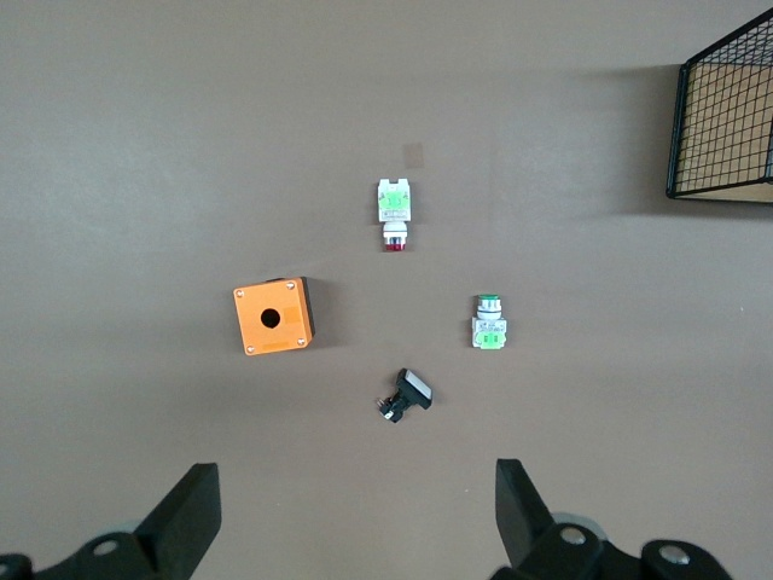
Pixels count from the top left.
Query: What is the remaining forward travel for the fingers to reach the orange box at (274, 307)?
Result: 14.2 in
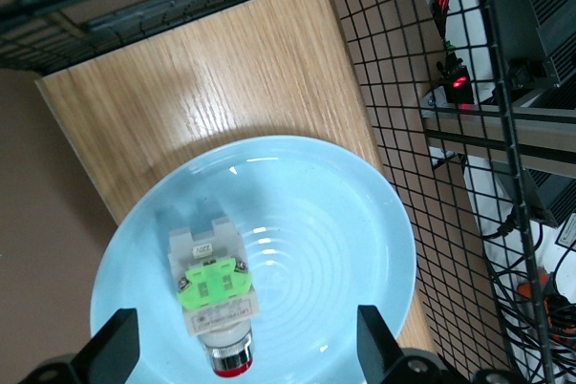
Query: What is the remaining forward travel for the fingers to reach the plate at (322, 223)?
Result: 2.4 in
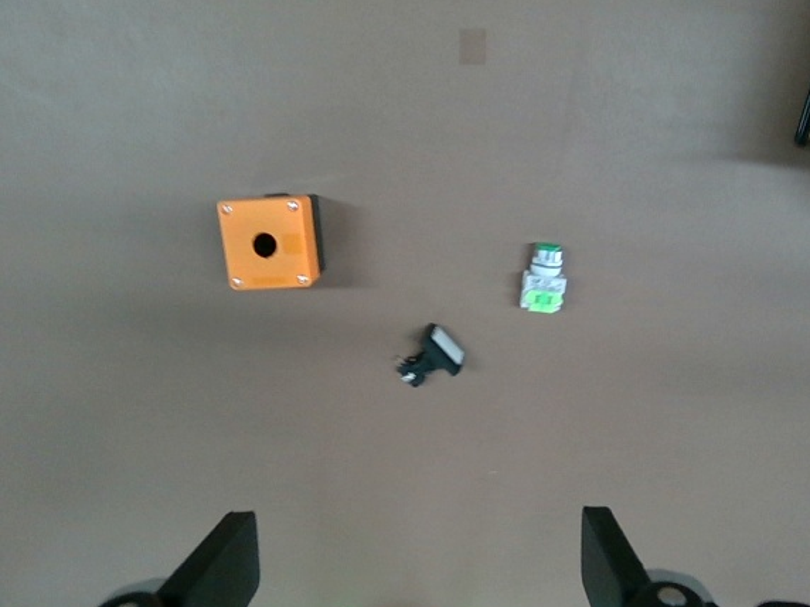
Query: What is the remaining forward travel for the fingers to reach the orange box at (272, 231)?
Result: 12.5 in
